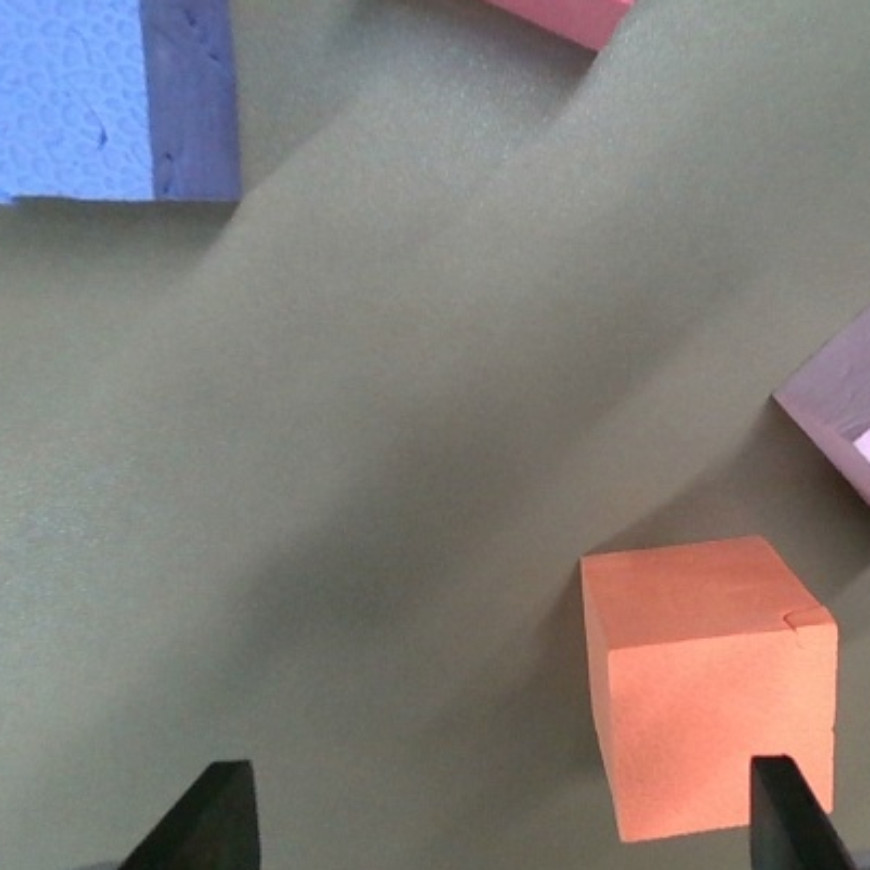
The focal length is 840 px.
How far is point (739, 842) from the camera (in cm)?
30.4
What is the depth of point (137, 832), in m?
0.279
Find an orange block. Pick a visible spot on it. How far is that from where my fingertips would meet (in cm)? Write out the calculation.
Where the fingertips would meet: pixel (505, 771), depth: about 16.4 cm
Orange block: pixel (713, 646), depth: about 20.8 cm
Ahead = object depth - fingertip depth = 20.8 - 16.4 = 4.4 cm
Right of the fingertips: about 4.9 cm
Down from the fingertips: about -1.5 cm
Distance = sqrt(ahead^2 + right^2 + down^2) = sqrt(4.4^2 + 4.9^2 + (-1.5)^2) = 6.8 cm
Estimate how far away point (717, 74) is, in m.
0.225
